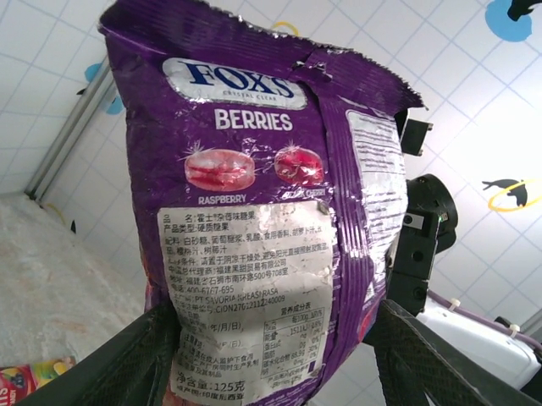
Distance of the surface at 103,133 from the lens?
73.8 centimetres
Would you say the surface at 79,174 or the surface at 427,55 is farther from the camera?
the surface at 79,174
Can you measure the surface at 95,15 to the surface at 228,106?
65.9 centimetres
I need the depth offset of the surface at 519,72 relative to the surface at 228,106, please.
53.1 centimetres
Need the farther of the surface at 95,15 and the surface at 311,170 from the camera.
the surface at 95,15
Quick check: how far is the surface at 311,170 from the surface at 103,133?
76.2 centimetres
